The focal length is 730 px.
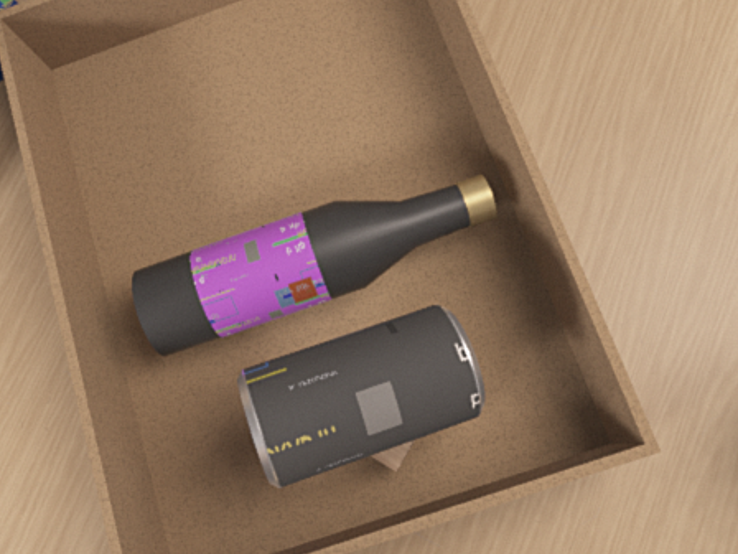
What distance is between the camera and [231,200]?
1.700ft

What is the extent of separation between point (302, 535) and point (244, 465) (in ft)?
0.19

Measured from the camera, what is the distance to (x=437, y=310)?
401 mm

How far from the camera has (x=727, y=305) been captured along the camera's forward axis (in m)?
0.48

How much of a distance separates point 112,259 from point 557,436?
325 millimetres

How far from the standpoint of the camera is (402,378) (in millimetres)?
376

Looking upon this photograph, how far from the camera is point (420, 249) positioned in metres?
0.50

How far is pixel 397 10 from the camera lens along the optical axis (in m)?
0.54

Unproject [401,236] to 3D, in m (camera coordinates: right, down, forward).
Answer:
(0.020, -0.025, 0.456)

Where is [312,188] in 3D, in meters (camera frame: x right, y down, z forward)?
(-0.040, -0.062, 0.516)

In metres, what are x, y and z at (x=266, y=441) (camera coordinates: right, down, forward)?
(-0.051, 0.081, 0.363)

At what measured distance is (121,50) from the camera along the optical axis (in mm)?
551

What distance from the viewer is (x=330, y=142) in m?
0.52

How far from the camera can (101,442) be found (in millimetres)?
422

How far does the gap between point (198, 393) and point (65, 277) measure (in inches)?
4.58
